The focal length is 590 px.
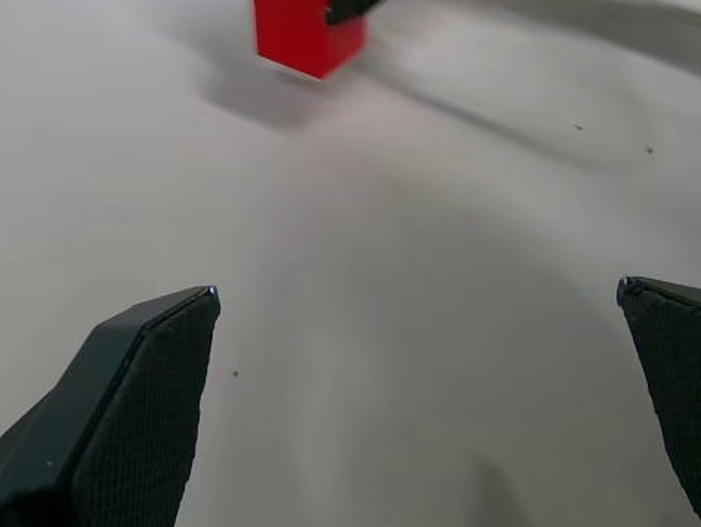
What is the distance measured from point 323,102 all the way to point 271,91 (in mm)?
23

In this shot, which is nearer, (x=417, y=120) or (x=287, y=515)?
(x=287, y=515)

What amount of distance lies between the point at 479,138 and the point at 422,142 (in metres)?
0.02

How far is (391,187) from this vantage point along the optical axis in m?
0.20

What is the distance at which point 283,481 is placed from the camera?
127mm

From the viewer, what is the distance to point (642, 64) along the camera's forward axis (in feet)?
0.90

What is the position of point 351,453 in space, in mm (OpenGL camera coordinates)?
(0, -44, -134)

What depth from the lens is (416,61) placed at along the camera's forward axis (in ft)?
0.86

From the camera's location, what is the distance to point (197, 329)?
9.4cm

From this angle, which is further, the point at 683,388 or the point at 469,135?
the point at 469,135

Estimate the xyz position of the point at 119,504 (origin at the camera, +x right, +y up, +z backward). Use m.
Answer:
(-0.026, -0.027, -0.065)

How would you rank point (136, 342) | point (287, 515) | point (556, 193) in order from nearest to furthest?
1. point (136, 342)
2. point (287, 515)
3. point (556, 193)

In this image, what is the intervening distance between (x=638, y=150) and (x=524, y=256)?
85mm

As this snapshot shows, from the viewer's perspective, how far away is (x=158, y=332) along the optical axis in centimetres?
7.7

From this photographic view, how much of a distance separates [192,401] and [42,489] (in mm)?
35

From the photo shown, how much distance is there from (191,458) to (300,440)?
49 mm

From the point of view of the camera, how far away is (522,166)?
211mm

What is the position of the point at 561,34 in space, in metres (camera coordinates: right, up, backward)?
(0.105, 0.114, -0.288)

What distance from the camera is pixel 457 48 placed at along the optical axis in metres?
0.27

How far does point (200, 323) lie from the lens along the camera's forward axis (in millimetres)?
96

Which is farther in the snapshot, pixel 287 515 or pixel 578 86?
pixel 578 86

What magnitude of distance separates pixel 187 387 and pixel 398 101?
0.18 m

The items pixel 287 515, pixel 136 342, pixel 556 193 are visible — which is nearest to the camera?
pixel 136 342
